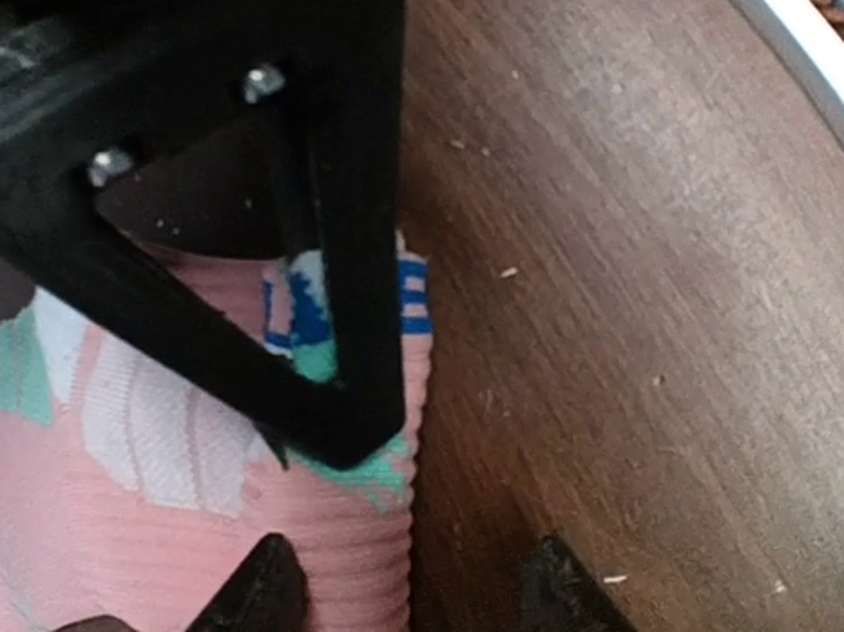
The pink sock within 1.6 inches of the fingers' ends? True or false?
false
